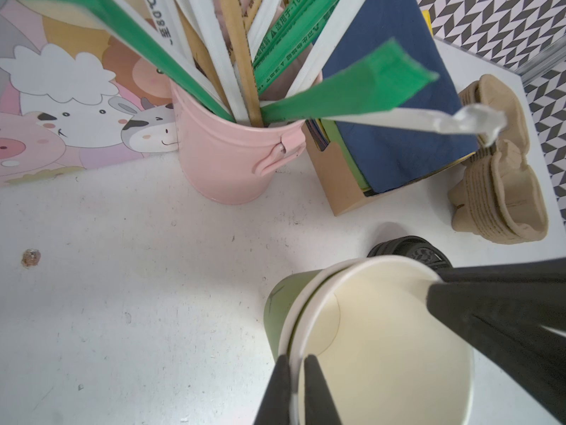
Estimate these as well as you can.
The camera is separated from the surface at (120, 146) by 0.195 m.
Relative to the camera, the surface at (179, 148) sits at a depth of 0.207 m.
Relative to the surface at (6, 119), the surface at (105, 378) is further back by 0.033 m.
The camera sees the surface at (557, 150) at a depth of 0.522 m.
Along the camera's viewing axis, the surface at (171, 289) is 0.204 m out.
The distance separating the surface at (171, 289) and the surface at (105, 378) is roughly 0.072 m.
